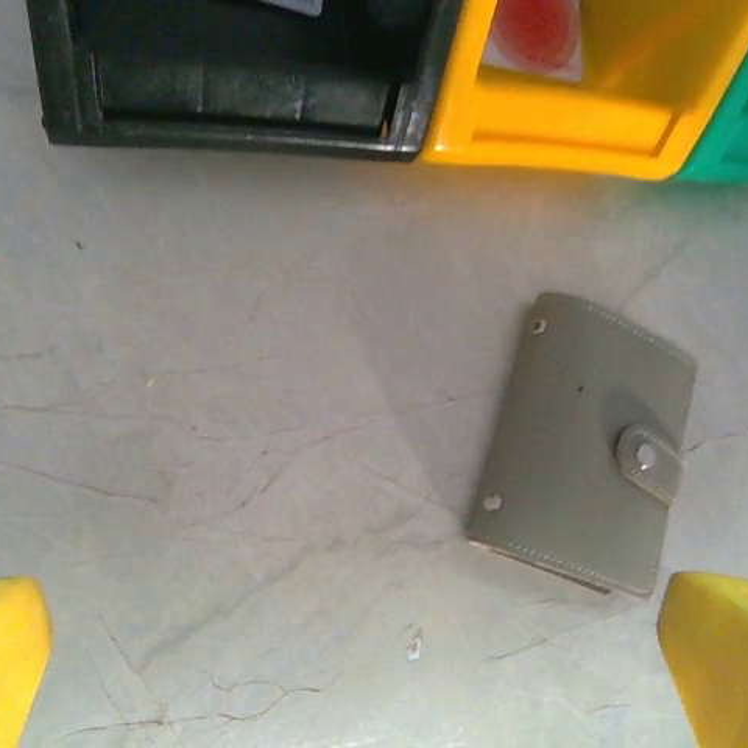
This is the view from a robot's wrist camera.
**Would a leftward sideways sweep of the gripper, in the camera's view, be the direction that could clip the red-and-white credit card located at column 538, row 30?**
No

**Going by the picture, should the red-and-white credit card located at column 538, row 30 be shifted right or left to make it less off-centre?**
Left

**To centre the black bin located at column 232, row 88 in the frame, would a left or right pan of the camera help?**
Left

